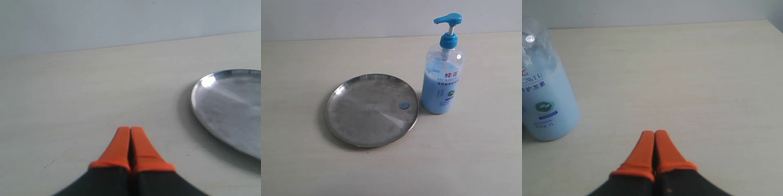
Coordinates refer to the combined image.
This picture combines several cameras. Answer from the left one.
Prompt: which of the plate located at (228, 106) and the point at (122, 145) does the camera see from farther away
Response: The plate located at (228, 106) is the more distant one.

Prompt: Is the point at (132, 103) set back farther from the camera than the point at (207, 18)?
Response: no

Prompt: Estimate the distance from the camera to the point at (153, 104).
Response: Roughly 0.410 meters.

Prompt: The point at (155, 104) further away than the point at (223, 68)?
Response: no

